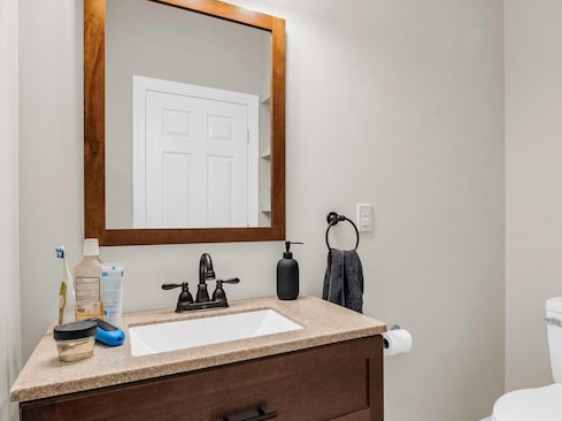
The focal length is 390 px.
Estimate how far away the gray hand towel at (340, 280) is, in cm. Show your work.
Endpoints: (352, 249), (349, 309)
True size ≈ 23.2 cm
Apparent size = √((352 − 349)² + (309 − 249)²) = 60 px
Depth = focal length × true size ÷ apparent size = 390 × 23.2 ÷ 60 = 150.8 cm
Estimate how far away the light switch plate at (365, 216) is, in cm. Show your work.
Endpoints: (364, 203), (365, 232)
True size ≈ 12.8 cm
Apparent size = √((365 − 364)² + (232 − 203)²) = 29 px
Depth = focal length × true size ÷ apparent size = 390 × 12.8 ÷ 29 = 172.1 cm
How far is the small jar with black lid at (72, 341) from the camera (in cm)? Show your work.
Endpoints: (53, 333), (96, 333)
True size ≈ 9.1 cm
Apparent size = 96 − 53 = 43 px
Depth = focal length × true size ÷ apparent size = 390 × 9.1 ÷ 43 = 82.5 cm
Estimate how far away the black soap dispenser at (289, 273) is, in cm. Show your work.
Endpoints: (290, 240), (286, 300)
True size ≈ 21.6 cm
Apparent size = √((290 − 286)² + (300 − 240)²) = 60 px
Depth = focal length × true size ÷ apparent size = 390 × 21.6 ÷ 60 = 140.4 cm
